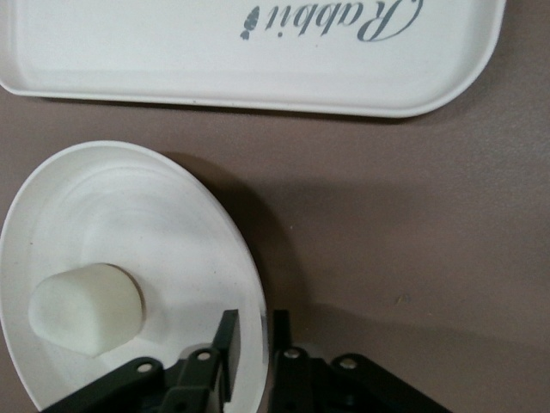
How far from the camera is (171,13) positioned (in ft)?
0.616

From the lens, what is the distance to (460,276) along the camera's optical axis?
0.153 m

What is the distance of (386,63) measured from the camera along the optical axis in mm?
152

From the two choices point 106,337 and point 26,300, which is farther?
point 26,300

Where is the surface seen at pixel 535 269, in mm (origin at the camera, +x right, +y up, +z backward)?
(112, -27, -142)

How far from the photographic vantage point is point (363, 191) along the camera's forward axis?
164 mm

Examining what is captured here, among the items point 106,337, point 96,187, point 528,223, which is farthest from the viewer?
point 96,187

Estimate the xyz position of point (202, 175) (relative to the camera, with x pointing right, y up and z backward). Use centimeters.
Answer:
(-4.3, 1.9, -19.4)

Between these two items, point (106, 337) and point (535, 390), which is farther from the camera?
point (106, 337)

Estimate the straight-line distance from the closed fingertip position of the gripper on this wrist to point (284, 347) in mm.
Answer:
43

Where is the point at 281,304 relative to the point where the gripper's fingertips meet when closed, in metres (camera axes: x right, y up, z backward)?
(0.013, 0.007, -0.020)

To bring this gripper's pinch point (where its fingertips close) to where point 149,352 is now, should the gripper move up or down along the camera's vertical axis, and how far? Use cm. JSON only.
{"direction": "down", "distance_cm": 3.2}

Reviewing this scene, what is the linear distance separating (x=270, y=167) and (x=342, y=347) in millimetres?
103

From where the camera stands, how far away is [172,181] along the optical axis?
0.605ft

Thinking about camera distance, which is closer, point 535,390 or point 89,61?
point 535,390

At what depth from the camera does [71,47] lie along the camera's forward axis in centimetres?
21.6

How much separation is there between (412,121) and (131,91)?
16.4 cm

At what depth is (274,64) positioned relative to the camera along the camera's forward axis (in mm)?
170

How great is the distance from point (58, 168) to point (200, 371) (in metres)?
0.154

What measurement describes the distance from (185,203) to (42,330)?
106mm

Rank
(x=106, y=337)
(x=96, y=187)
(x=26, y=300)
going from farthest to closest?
(x=26, y=300) > (x=96, y=187) > (x=106, y=337)

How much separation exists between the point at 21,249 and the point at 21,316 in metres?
0.046

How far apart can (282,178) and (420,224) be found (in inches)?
2.84

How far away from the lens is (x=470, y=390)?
155mm

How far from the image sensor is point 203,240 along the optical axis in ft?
0.609

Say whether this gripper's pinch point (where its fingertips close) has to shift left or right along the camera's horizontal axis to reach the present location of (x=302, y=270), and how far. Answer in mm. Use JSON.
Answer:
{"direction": "right", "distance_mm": 24}

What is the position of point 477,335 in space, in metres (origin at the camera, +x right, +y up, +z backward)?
(0.093, -0.059, -0.152)
